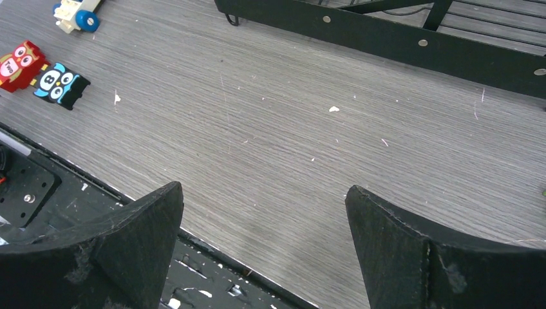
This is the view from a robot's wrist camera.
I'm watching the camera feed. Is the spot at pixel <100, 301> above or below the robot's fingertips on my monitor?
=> below
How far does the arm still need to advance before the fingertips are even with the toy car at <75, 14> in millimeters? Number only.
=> 323
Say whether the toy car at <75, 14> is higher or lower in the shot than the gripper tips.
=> higher
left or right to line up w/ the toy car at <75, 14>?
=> left
